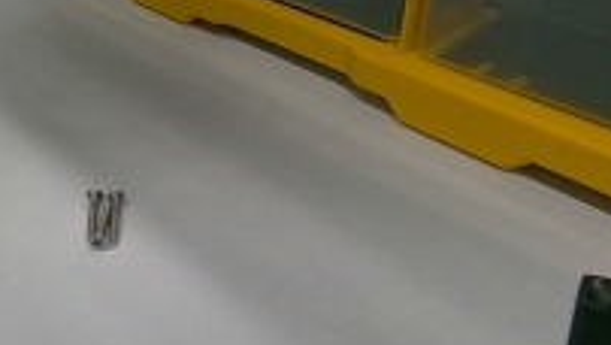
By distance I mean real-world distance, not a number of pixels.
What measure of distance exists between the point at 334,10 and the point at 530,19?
90 mm

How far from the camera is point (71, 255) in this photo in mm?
221

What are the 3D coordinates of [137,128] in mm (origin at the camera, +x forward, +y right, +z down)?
(288, -75, -20)

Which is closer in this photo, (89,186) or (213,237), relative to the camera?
(213,237)

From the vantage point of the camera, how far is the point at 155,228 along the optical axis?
0.23m

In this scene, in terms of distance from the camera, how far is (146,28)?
14.38 inches

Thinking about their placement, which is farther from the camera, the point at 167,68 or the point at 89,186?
the point at 167,68

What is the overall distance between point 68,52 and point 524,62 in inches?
8.62

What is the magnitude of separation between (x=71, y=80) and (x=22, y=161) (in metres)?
0.07

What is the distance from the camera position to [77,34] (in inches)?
14.10

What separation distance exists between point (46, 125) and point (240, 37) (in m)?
0.12

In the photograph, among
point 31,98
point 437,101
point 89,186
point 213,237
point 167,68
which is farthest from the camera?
point 167,68

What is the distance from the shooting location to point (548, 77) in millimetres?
261

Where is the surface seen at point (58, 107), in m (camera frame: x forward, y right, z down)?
(0.300, -0.116, -0.032)

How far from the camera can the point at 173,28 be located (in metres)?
0.36

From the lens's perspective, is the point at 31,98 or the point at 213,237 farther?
the point at 31,98

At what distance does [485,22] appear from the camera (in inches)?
10.52

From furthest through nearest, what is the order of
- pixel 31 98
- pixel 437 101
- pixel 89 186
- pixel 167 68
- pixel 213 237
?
pixel 167 68, pixel 31 98, pixel 437 101, pixel 89 186, pixel 213 237

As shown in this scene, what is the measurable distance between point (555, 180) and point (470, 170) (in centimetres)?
2.9

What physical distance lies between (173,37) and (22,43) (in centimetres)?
8.5

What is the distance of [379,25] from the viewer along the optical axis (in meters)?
0.30

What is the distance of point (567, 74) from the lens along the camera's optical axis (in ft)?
0.84

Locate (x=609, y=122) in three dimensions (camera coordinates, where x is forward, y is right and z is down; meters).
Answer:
(0.252, 0.101, -0.016)
